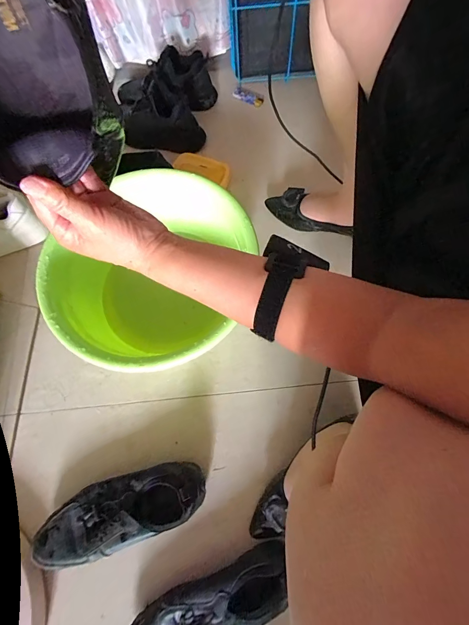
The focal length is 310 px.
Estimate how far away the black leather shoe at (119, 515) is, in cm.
48.1
